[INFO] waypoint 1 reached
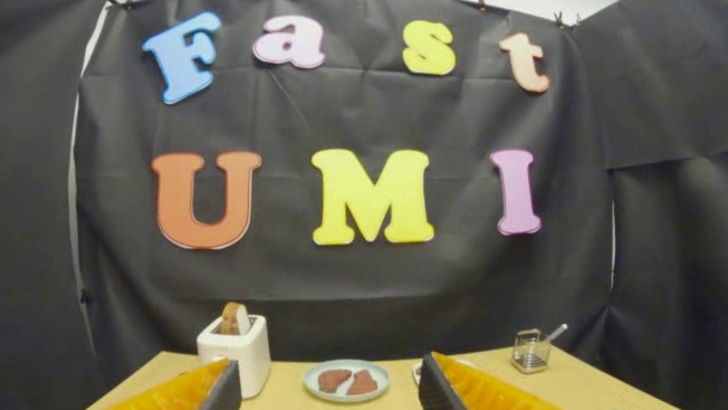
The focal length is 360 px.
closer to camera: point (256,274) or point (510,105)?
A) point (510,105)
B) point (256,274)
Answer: B)
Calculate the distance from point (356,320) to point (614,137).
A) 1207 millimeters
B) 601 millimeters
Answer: A)
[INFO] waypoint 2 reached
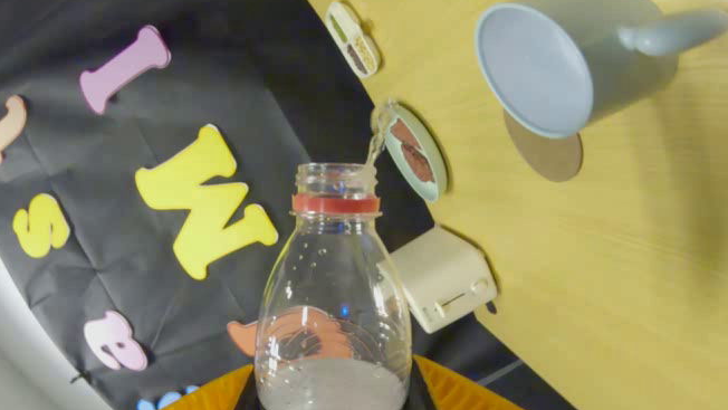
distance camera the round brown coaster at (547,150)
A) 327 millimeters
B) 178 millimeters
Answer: A)
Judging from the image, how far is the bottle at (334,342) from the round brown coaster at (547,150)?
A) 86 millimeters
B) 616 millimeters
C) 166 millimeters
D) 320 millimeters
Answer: D)
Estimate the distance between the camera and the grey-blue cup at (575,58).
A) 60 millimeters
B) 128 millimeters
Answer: B)
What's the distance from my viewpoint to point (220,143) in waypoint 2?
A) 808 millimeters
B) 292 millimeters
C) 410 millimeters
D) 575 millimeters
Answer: A)
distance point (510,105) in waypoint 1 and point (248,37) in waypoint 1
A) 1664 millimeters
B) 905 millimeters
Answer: B)
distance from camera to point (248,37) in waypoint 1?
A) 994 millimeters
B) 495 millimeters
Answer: A)
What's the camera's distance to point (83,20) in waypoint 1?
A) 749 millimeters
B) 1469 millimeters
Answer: A)
